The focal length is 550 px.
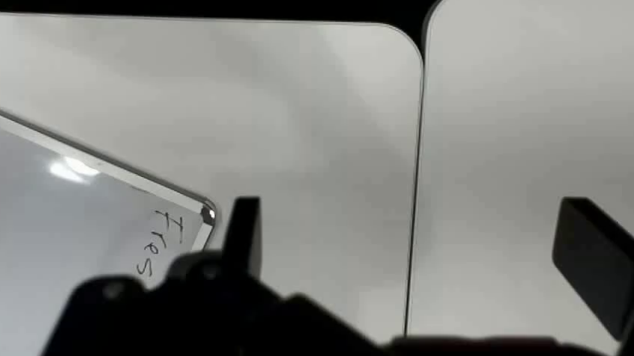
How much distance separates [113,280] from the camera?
108 mm

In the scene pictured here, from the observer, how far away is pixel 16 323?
60.8cm

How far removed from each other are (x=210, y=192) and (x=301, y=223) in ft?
0.34

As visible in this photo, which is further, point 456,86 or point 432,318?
point 432,318

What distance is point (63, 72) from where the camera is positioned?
1.775 ft

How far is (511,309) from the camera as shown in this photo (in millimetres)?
647

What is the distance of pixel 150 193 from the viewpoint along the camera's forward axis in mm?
576

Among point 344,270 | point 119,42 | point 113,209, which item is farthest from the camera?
point 344,270

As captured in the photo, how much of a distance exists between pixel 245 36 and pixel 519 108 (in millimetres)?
295

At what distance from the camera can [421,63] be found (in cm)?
56.3

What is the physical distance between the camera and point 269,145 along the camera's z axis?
0.57 metres

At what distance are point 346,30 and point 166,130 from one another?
213 millimetres

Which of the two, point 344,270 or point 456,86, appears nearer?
point 456,86

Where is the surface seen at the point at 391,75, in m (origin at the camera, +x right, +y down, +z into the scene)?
(0.077, -0.106, 0.563)

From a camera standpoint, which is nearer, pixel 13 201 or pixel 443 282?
pixel 13 201

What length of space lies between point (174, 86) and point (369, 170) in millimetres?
222

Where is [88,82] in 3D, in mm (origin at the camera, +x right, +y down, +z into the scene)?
(-231, -97, 545)

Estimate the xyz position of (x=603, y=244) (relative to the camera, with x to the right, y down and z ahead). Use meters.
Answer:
(0.070, 0.016, 0.137)

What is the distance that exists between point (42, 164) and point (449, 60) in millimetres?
434

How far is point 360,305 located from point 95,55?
39.2cm

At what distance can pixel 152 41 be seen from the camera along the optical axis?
53.9 cm

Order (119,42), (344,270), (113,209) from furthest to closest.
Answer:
1. (344,270)
2. (113,209)
3. (119,42)

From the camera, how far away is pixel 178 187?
22.85 inches
